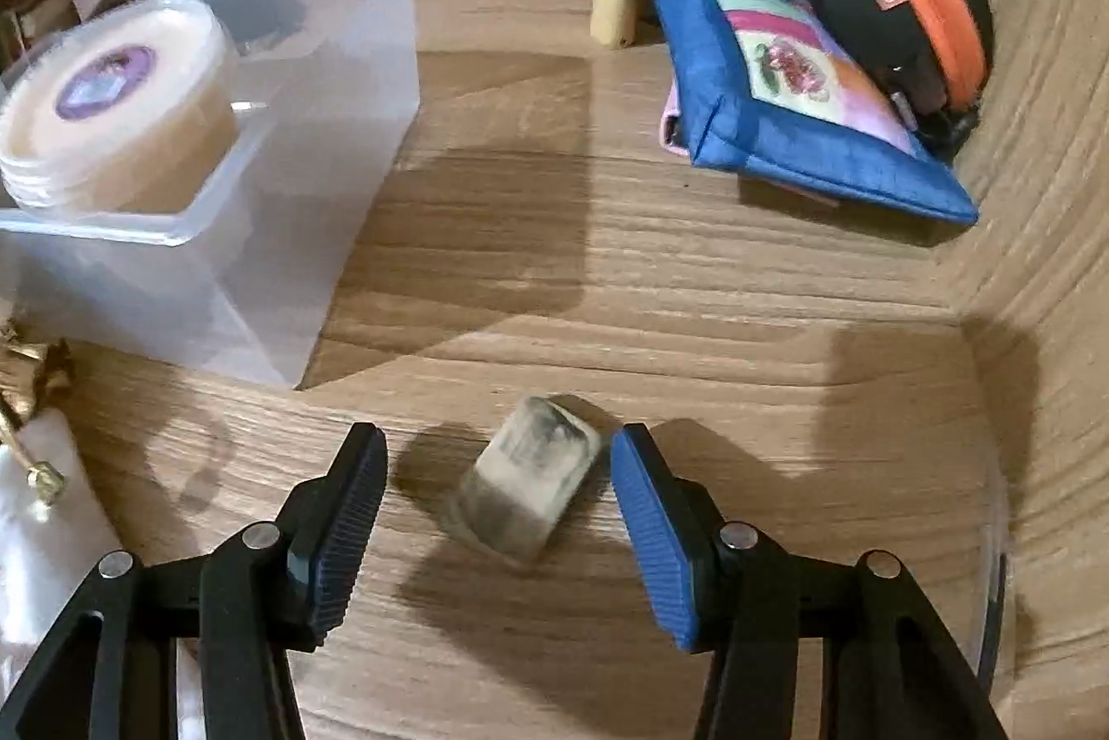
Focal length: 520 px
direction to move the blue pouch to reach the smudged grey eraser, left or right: left
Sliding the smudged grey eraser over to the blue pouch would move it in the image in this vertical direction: up.
